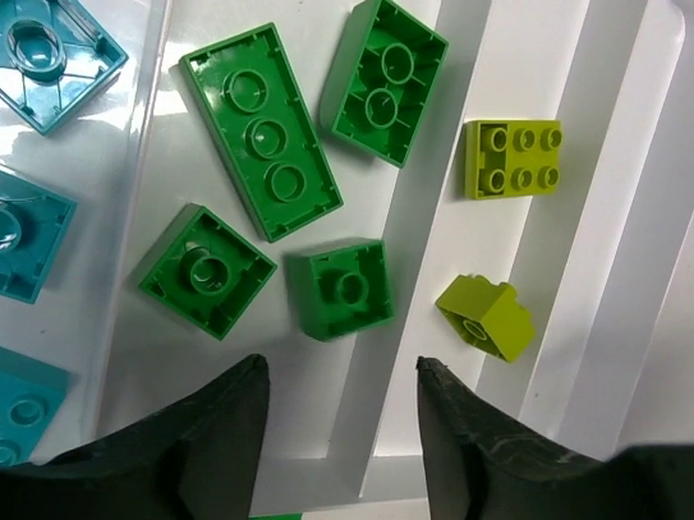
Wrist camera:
[request] Turning the photo upside down by flipping it top to bottom, on which side would the yellow-green lego at [481, 309] appear, right or left?
[reply] right
[request] Would someone who claims the yellow-green lego at [481, 309] lies left of the image centre be mistaken?
[reply] yes
[request] Which of the stray green brick at [390, 56] or the yellow-green lego at [481, 309] has the larger y coordinate if y increases upward in the image?
[reply] the stray green brick
